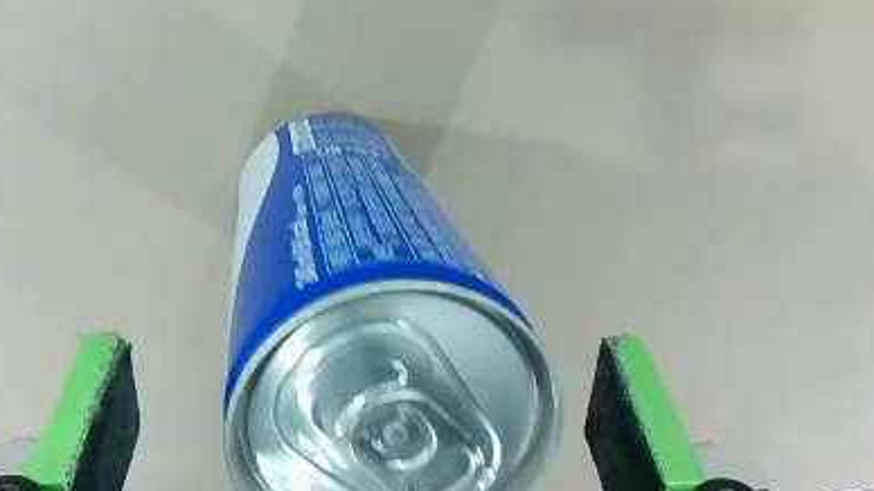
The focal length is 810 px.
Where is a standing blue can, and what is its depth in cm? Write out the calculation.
Pixel: (379, 350)
Opposite edges: (226, 446), (474, 255)
Size in the image = sqrt((474 - 226)^2 + (446 - 255)^2) = 313 px
Real size: about 4.8 cm
Depth = focal length * real size / size in the image = 810 * 4.8 / 313 = 12.4 cm
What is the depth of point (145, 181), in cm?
23.3
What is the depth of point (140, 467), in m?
0.254
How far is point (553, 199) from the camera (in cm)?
25.1
